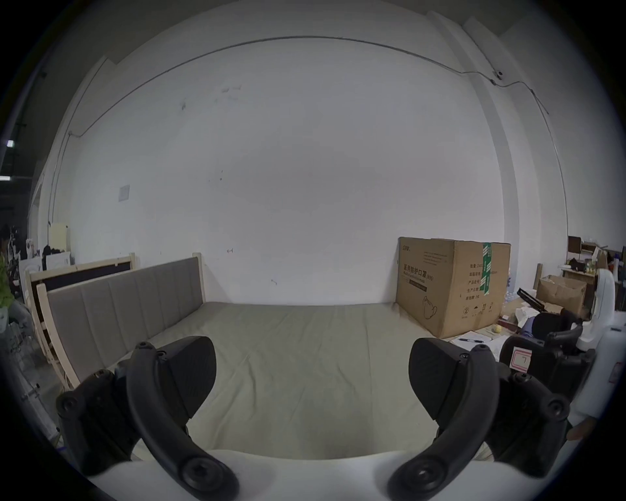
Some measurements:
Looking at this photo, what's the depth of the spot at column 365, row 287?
About 132 centimeters
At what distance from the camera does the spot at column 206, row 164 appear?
About 122 centimeters
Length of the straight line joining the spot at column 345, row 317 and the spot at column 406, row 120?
About 164 centimeters
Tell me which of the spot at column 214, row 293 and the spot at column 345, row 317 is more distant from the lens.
The spot at column 214, row 293
